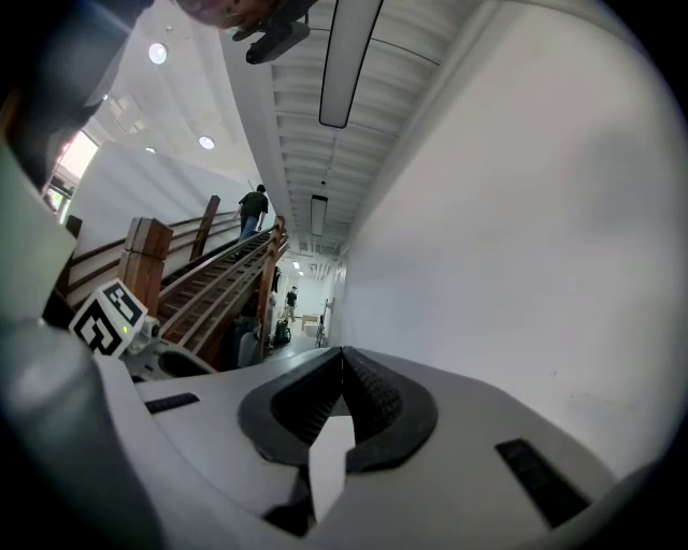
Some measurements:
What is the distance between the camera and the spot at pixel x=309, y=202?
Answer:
250.9 centimeters
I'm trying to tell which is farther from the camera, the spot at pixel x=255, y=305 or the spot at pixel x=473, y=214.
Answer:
the spot at pixel x=255, y=305
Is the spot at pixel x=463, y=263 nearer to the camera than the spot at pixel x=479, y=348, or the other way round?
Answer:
the spot at pixel x=479, y=348
